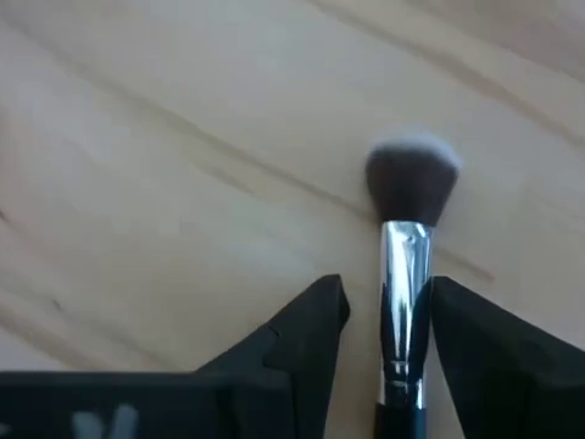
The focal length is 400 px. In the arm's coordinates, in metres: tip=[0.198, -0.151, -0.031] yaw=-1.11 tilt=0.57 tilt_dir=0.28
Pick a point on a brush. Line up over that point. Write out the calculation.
Brush: at (408, 232)
Spot straight below the gripper: (383, 288)
Offset right in the picture ~ 0.004 m
Offset up in the picture ~ 0.014 m
Picture right, in the arm's axes = (cos(yaw), sin(yaw)) = (cos(-1.11), sin(-1.11)) = (0.445, -0.896)
Picture up, in the arm's axes = (-sin(yaw), cos(yaw)) = (0.896, 0.445)
Move = offset right * picture right + offset up * picture up = 0.004 * (0.445, -0.896) + 0.014 * (0.896, 0.445) = (0.014, 0.003) m
Goal = tip + move = (0.198, -0.151) + (0.014, 0.003) = (0.212, -0.148) m
Length of the move = sqrt(0.014**2 + 0.003**2) = 0.014 m
Already lined up (within 0.02 m)? 0.014 < 0.02, so yes
